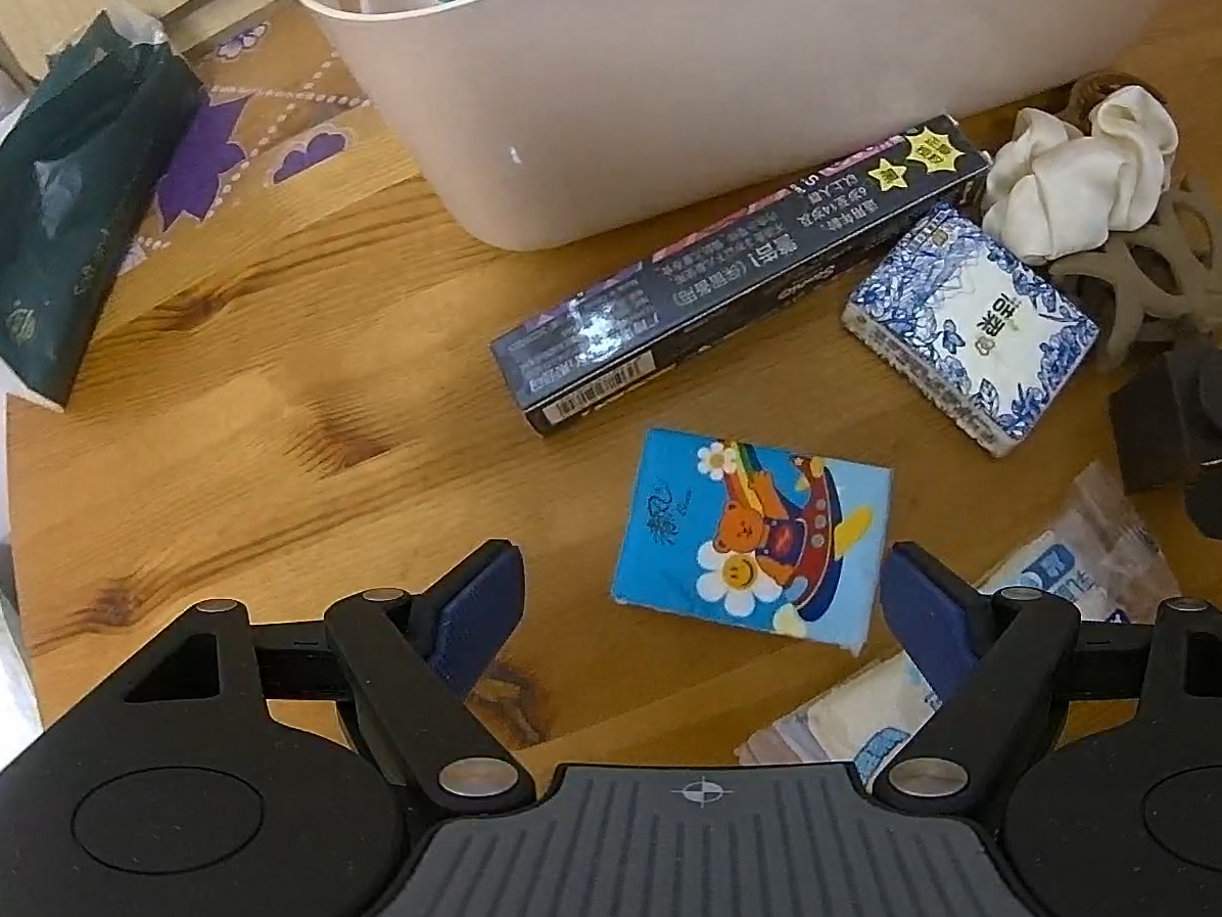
| more remote of the beige bin near x=596, y=97 and the long dark box near x=733, y=273 | the long dark box |
| the long dark box near x=733, y=273 to the beige bin near x=596, y=97 straight line | 6.6 cm |
| the long dark box near x=733, y=273 width, estimated | 3.0 cm |
